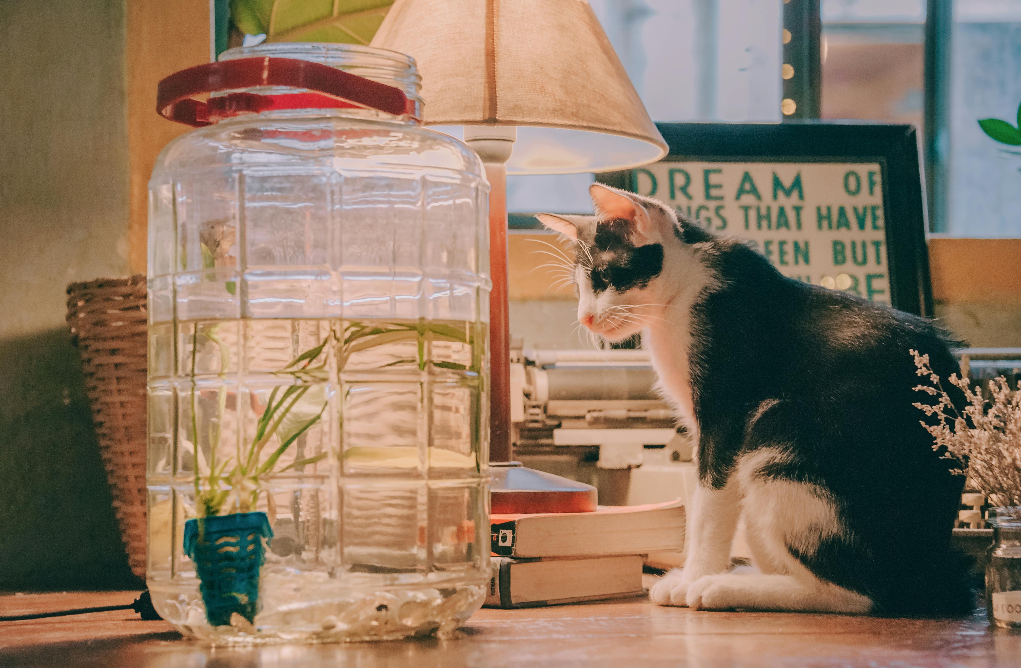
**Question:** I'm about to grab the glass beverage dispenser. How wide is it? Answer in a sentence.
**Answer:** I'd estimate 22.0 centimetres.

**Question:** Can you estimate how long the black and white cat is? Tell me briefly.
**Answer:** close to 43.1 centimetres

**Question:** What depth does the camera see the wicker basket located at (116, 392) at? Tell me briefly.
**Answer:** 118.5 centimetres, roughly.

**Question:** How long is the glass beverage dispenser, as best you can tell? Tell me briefly.
**Answer:** Probably 39.1 centimetres.

